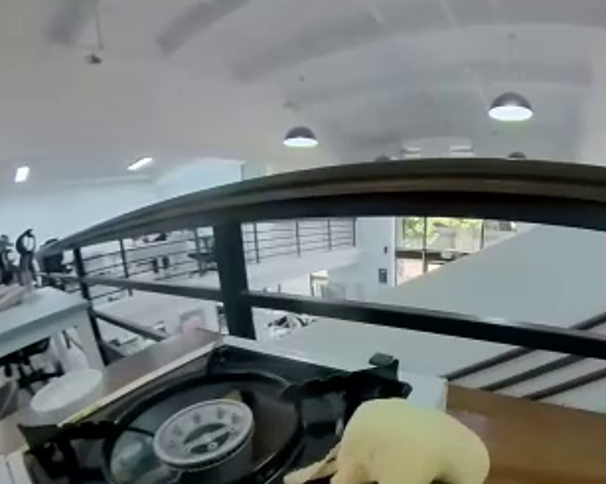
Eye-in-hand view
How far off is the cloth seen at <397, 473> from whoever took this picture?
About 8.1 centimetres from the camera.
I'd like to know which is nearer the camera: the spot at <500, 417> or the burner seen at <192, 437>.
Pretty sure it's the burner seen at <192, 437>.
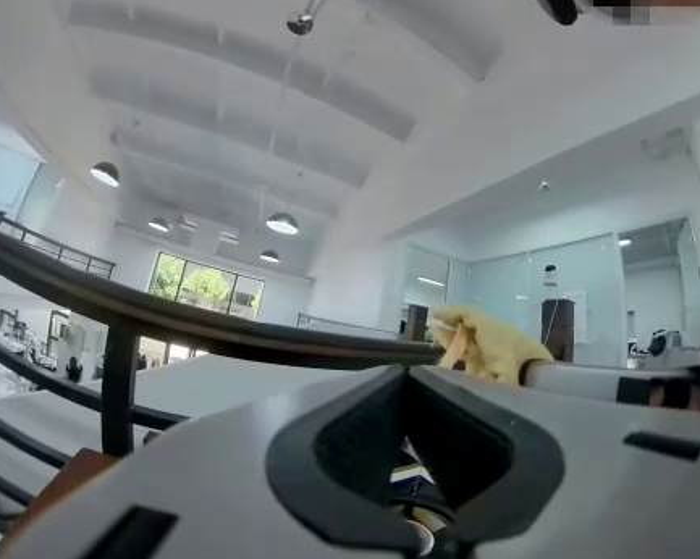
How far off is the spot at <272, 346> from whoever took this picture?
About 49.5 centimetres from the camera.
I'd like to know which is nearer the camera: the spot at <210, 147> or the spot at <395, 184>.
Pretty sure it's the spot at <395, 184>.
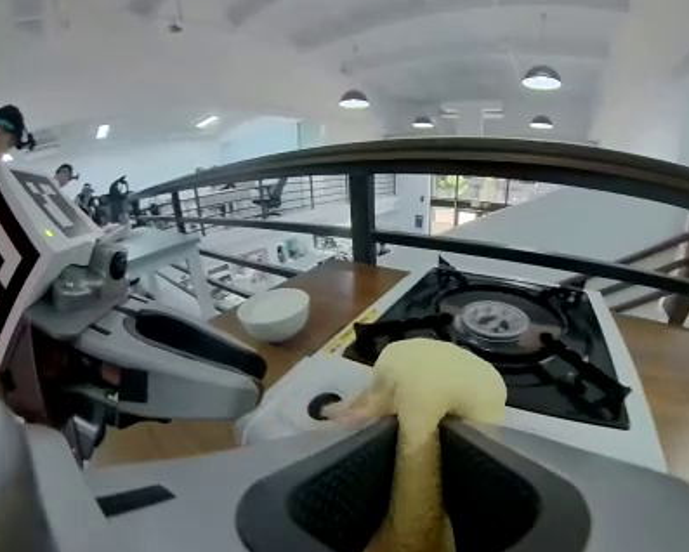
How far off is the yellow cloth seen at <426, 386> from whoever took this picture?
About 10.3 centimetres from the camera.
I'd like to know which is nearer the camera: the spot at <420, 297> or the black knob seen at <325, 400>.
Pretty sure it's the black knob seen at <325, 400>.
